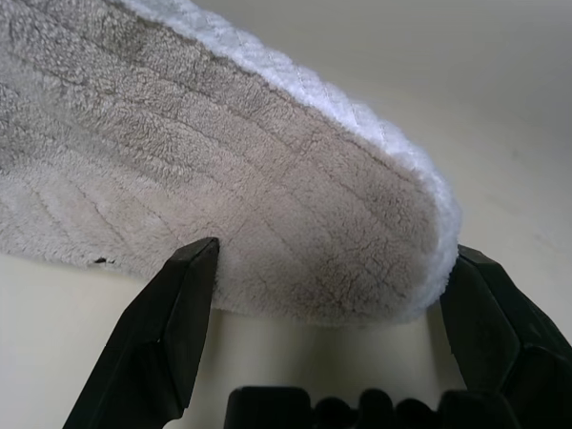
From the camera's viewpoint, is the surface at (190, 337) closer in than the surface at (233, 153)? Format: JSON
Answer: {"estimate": true}
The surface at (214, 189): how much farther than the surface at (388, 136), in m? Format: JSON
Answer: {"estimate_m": 0.026}
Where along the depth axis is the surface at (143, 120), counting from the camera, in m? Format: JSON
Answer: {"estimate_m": 0.114}
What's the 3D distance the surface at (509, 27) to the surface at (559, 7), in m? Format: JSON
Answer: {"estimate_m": 0.027}
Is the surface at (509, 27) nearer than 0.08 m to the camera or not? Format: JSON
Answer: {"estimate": false}
